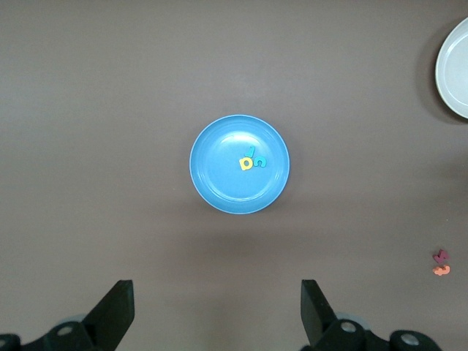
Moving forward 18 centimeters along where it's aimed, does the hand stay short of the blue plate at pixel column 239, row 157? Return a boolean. true
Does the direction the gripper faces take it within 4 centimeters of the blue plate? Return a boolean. false
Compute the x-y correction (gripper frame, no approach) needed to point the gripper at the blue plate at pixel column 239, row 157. right 1.6 centimeters and up 6.9 centimeters
